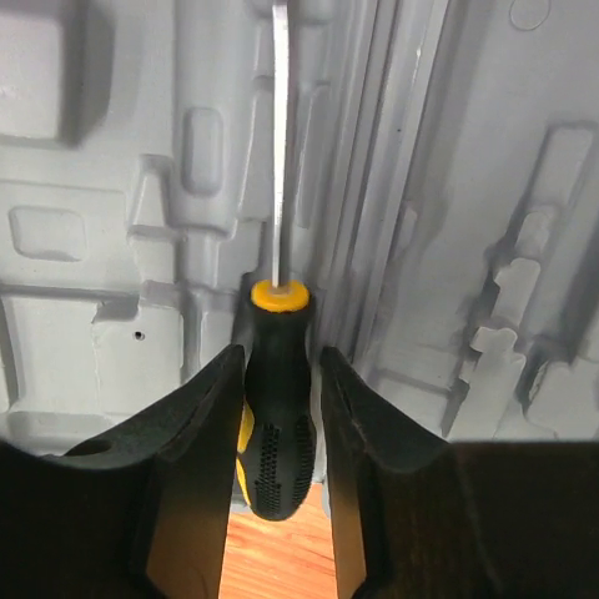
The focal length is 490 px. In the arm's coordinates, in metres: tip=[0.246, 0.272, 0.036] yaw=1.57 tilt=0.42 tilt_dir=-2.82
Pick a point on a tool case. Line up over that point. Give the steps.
Tool case: at (499, 177)
Where the gripper would land: (282, 360)
Error right in the picture ≈ 0.057 m
Error up in the picture ≈ 0.054 m
Picture right, in the arm's axes = (cos(yaw), sin(yaw)) = (cos(1.57), sin(1.57)) = (0.001, 1.000)
Picture up, in the arm's axes = (-sin(yaw), cos(yaw)) = (-1.000, 0.001)
Move = error right × picture right + error up × picture up = 0.057 × (0.001, 1.000) + 0.054 × (-1.000, 0.001) = (-0.054, 0.057) m
Target = tip + move = (0.246, 0.272) + (-0.054, 0.057) = (0.192, 0.329) m
Length of the move = √((-0.054)² + 0.057²) = 0.079 m
Lined up already (within 0.02 m)? 0.079 ≥ 0.02, so no
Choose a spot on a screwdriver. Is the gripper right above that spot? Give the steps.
Screwdriver: at (277, 431)
Where the gripper would land: (282, 360)
Error right in the picture ≈ 0.002 m
Error up in the picture ≈ -0.012 m
Picture right, in the arm's axes = (cos(yaw), sin(yaw)) = (cos(1.57), sin(1.57)) = (0.001, 1.000)
Picture up, in the arm's axes = (-sin(yaw), cos(yaw)) = (-1.000, 0.001)
Move = error right × picture right + error up × picture up = 0.002 × (0.001, 1.000) + (-0.012) × (-1.000, 0.001) = (0.012, 0.002) m
Target = tip + move = (0.246, 0.272) + (0.012, 0.002) = (0.258, 0.274) m
Length of the move = √(0.012² + 0.002²) = 0.012 m
Lined up (within 0.02 m)? 0.012 < 0.02, so yes
